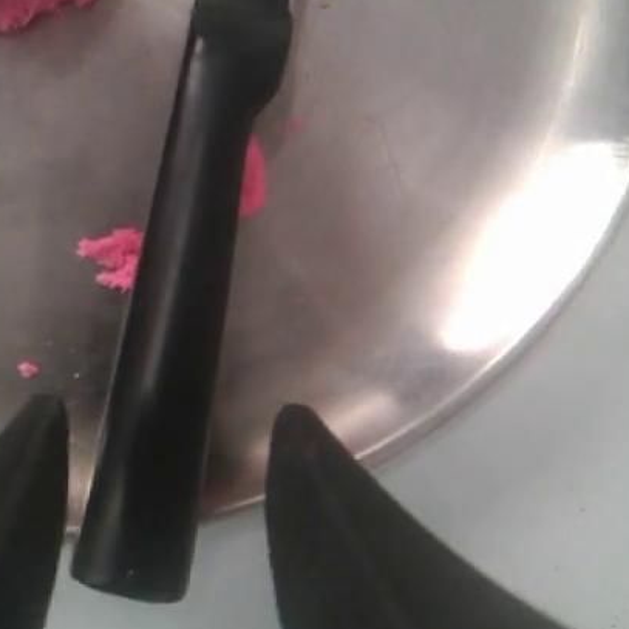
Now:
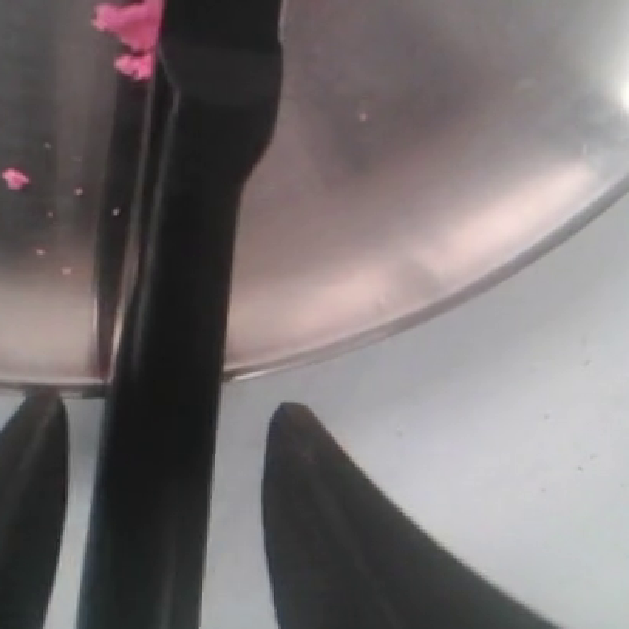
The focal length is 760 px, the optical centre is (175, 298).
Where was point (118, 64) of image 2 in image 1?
[97, 278]
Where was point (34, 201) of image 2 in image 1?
[43, 385]
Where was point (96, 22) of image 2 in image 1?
[79, 251]
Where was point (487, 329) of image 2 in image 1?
[465, 479]
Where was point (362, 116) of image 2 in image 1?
[300, 298]
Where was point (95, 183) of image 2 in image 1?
[87, 368]
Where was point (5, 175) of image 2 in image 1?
[20, 367]
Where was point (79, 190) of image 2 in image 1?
[77, 374]
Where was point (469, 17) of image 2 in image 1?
[374, 215]
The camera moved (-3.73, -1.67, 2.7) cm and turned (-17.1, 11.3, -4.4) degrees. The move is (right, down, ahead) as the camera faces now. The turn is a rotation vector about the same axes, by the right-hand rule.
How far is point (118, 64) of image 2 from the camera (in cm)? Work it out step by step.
Match in image 1: (97, 278)
Lens distortion: small
With the camera's turn undone = (97, 278) rotated by (17.1, -11.3, 4.4) degrees = (-59, 23)
Disparity in x = -59 - 118 = -177 px
Pixels from centre = -59 - 175 = -234 px
Depth = (focal length * move right - pixels from centre * move ahead) / disparity = (760 * (-3.73) - (-234) * 2.7) / (-177) = (-2834.8 - (-631.8)) / (-177) = -2203 / (-177) = 12.4 cm
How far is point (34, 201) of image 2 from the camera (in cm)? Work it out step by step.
Match in image 1: (43, 385)
Lens distortion: small
With the camera's turn undone = (43, 385) rotated by (17.1, -11.3, 4.4) degrees = (-121, 137)
Disparity in x = -121 - 34 = -155 px
Pixels from centre = -121 - 175 = -296 px
Depth = (focal length * move right - pixels from centre * move ahead) / disparity = (760 * (-3.73) - (-296) * 2.7) / (-155) = (-2834.8 - (-799.2)) / (-155) = -2035.6 / (-155) = 13.1 cm
